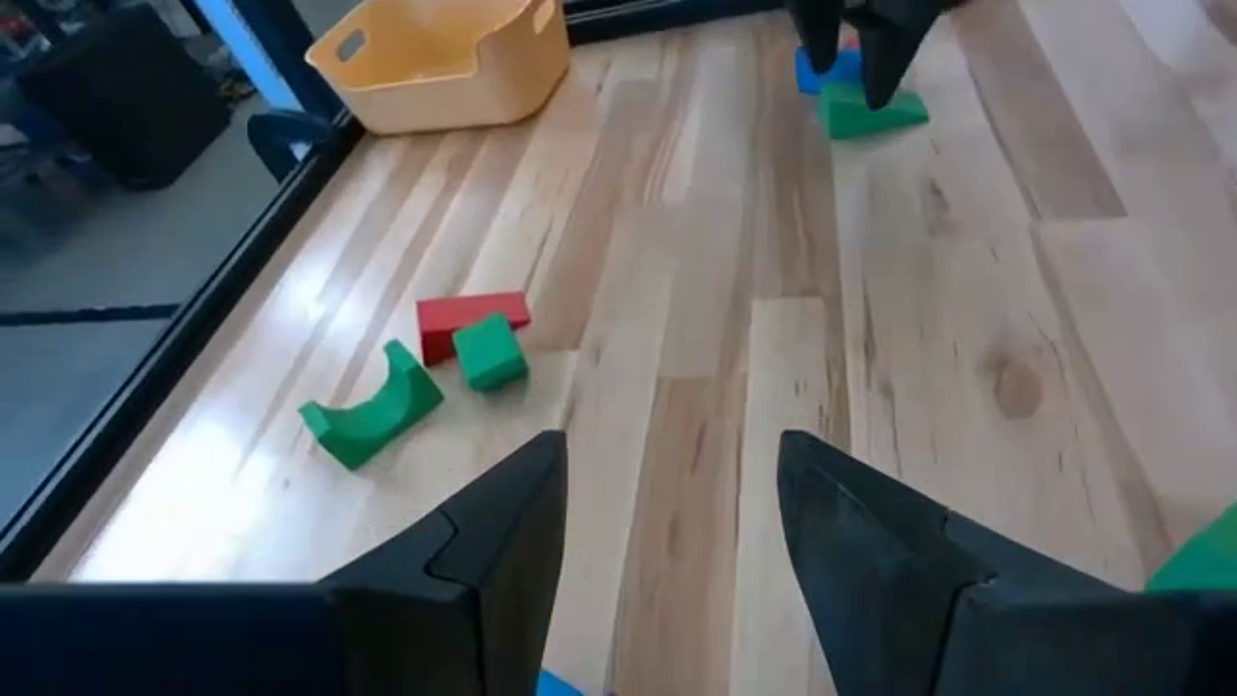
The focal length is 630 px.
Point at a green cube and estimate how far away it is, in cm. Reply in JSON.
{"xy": [488, 350], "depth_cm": 31.6}
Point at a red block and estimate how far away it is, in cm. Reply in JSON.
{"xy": [445, 316], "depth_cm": 34.5}
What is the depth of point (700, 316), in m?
0.324
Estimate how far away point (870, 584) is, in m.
0.076
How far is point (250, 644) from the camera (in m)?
0.035
